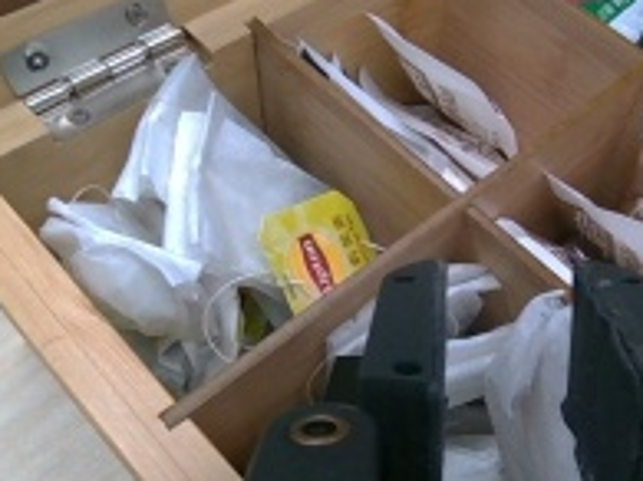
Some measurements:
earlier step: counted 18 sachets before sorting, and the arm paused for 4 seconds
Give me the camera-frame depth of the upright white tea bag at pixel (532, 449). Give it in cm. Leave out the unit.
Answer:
11.1
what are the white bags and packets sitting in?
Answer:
they're in a wooden box split up by thin wooden dividers.
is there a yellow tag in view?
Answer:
yes, there's a yellow tag with a red logo on it.
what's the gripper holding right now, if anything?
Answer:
nothing that i can see
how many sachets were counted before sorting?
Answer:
18 sachets
